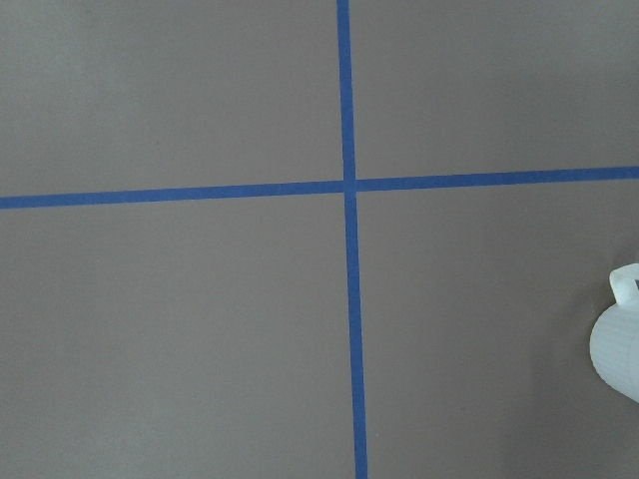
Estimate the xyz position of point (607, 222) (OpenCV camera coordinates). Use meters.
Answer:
(0.230, -0.016, 0.370)

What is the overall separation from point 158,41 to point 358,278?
258mm

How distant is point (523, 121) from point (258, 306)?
0.263m

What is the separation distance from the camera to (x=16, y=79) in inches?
15.41

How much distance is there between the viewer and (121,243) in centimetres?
38.7

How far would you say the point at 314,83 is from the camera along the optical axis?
0.381m

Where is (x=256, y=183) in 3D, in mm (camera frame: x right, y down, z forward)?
(-53, -49, 382)

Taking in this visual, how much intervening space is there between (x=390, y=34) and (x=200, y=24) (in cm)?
15.8

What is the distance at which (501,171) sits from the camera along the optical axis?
14.74 inches

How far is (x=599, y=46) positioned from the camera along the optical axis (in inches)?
14.64

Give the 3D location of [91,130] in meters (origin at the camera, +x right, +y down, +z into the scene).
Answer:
(-0.191, -0.094, 0.388)

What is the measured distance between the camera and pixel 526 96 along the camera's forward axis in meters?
0.374

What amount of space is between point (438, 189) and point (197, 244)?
0.203m

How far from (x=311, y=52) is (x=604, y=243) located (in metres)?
0.283

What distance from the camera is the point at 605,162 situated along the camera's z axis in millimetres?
371

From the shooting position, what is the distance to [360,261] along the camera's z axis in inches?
14.90

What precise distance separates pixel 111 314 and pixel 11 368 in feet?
0.321

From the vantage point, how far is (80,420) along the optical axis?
1.266ft
